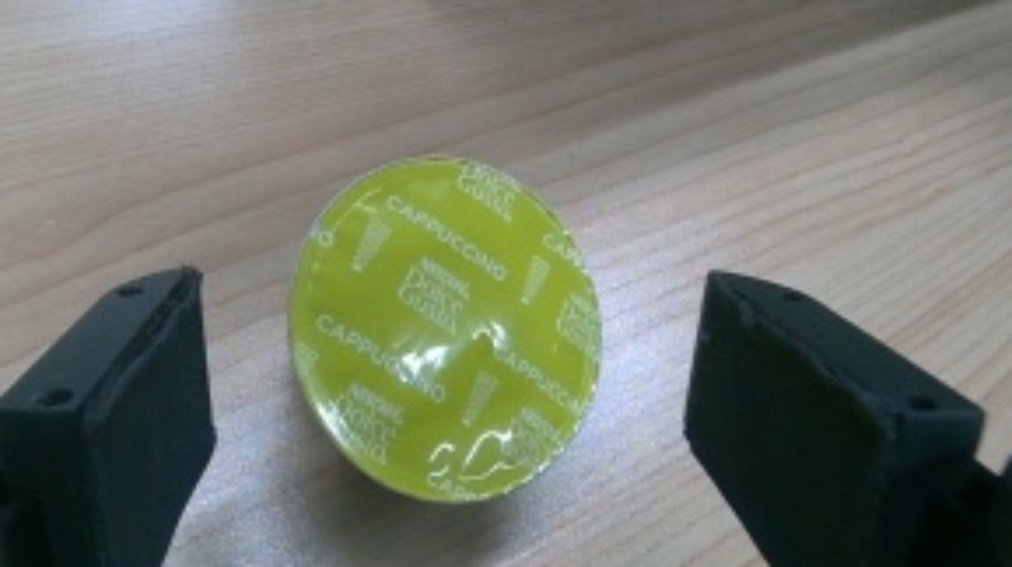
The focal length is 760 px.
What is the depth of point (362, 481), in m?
0.138
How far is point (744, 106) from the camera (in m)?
0.209
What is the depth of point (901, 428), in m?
0.070
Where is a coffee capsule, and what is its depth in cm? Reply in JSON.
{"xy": [449, 330], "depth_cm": 11.2}
